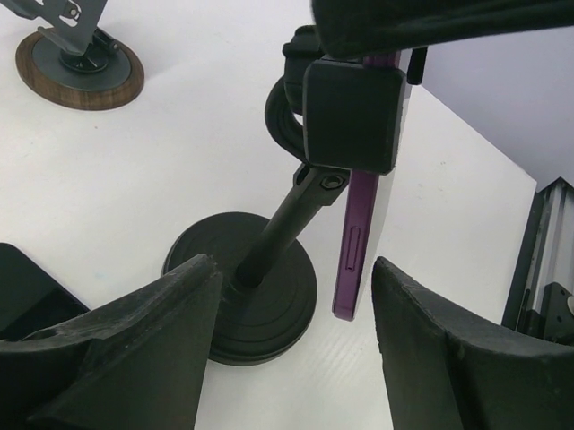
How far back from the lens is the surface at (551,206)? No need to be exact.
51 centimeters
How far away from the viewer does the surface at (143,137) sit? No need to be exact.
32 centimeters
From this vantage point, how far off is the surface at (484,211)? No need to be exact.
45 centimeters
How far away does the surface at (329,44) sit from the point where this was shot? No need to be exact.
7 centimeters
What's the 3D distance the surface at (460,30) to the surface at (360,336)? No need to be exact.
27 centimeters
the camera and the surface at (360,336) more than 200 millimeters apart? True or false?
true
